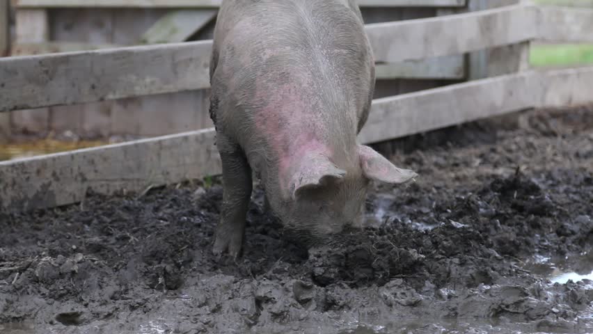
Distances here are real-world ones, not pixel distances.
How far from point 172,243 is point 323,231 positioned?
1468mm

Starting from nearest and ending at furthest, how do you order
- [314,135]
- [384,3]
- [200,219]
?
1. [314,135]
2. [200,219]
3. [384,3]

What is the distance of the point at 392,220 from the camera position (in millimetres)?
10516

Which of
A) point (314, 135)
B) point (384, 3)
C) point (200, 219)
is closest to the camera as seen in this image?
point (314, 135)

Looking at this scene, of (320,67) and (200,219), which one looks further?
(200,219)

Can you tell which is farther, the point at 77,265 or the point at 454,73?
the point at 454,73

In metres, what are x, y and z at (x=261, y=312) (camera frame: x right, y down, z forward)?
(-0.15, 0.63, 7.64)

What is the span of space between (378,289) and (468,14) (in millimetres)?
7599

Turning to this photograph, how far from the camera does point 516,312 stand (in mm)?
7754

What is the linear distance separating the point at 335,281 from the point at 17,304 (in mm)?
1443

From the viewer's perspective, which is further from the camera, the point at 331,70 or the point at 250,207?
the point at 250,207

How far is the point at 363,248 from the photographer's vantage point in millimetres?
7992

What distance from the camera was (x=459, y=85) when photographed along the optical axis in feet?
50.4

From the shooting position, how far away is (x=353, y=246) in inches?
313

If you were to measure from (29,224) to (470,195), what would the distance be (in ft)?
9.09

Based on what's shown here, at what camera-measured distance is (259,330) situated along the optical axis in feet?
24.3

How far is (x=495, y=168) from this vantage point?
13.7 meters

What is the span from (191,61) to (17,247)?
130 inches

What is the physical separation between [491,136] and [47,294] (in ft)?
28.9

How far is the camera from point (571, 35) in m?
17.5

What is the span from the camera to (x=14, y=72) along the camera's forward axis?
417 inches

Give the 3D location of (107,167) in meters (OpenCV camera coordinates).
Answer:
(-1.24, 0.00, 11.52)

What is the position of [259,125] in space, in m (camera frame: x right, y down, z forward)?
(-0.17, -0.19, 7.96)
